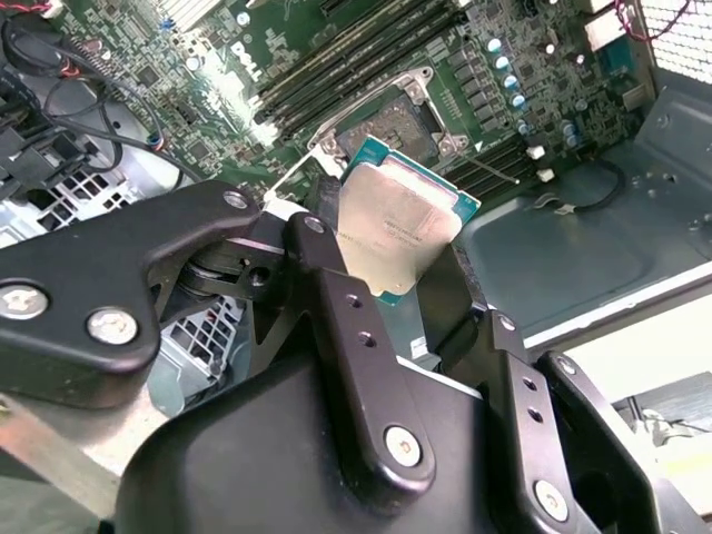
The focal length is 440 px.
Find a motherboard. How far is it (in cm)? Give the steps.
Location: (256, 86)
Edges: (150, 104), (624, 104)
Size in the image = 624 - 150 = 474 px
True size ≈ 32.9 cm
Depth = focal length · true size / size in the image = 440 · 32.9 / 474 = 30.5 cm
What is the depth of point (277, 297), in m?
0.108
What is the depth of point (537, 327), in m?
0.235
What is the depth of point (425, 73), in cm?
29.7
